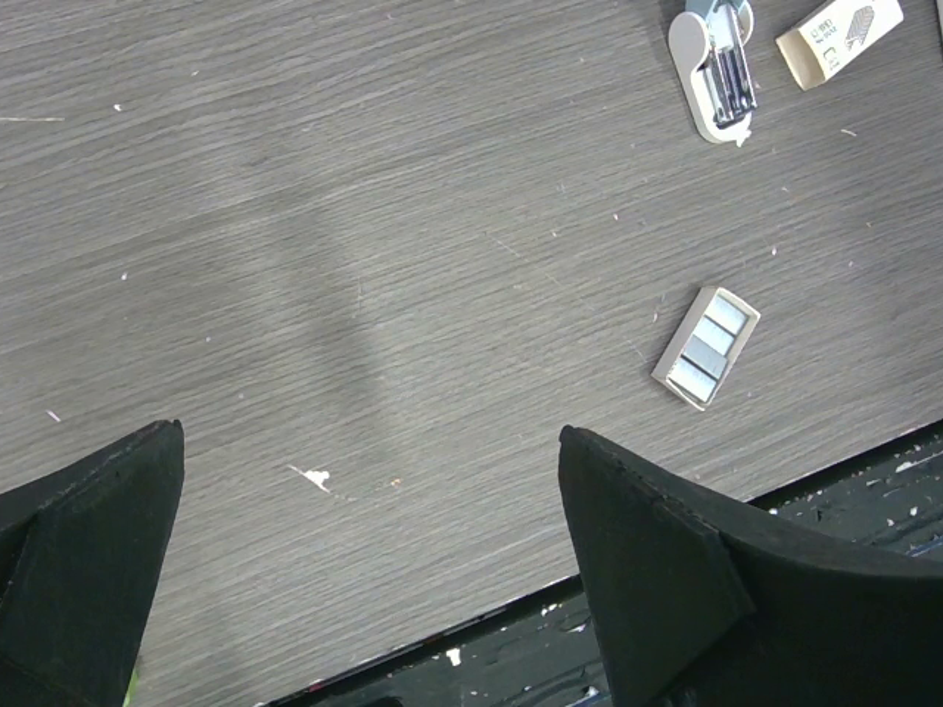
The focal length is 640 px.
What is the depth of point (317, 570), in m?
0.310
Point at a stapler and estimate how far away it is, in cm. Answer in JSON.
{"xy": [725, 96], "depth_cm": 30.7}
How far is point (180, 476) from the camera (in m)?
0.149
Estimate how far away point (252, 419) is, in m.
0.297
